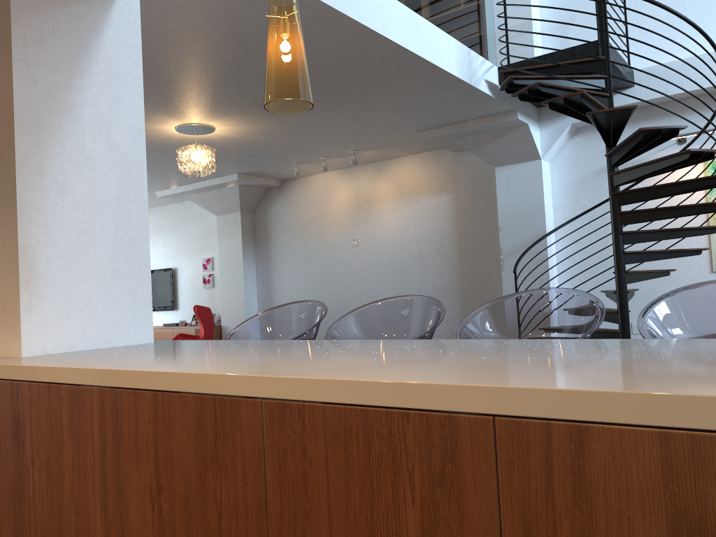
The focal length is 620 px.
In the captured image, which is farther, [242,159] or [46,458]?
[242,159]

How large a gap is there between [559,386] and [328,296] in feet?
28.9

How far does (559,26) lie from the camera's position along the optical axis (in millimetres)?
7686

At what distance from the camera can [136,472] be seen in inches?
66.1

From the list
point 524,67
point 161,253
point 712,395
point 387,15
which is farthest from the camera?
point 161,253

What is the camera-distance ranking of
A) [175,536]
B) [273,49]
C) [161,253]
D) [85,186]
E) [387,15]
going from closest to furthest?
[175,536], [273,49], [85,186], [387,15], [161,253]

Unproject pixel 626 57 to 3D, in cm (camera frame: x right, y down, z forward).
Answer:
(313, -246, 723)

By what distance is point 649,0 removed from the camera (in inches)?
196

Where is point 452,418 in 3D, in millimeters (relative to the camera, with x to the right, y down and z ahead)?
(171, 273, 1128)

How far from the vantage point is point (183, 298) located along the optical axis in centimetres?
1185

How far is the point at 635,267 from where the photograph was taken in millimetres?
7161

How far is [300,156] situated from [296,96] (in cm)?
694

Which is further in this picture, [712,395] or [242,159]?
[242,159]

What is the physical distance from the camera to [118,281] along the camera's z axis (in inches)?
109

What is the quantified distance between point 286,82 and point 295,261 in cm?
847

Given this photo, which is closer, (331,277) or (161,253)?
(331,277)

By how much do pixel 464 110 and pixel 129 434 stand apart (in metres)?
5.88

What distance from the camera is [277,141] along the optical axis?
7.74 m

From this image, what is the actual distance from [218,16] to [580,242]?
511 centimetres

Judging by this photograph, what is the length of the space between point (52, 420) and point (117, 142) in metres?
1.36

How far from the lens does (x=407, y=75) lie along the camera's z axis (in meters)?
5.64

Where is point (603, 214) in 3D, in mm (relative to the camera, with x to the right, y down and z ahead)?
(2707, -597, 6830)

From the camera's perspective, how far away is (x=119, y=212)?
2.78 meters
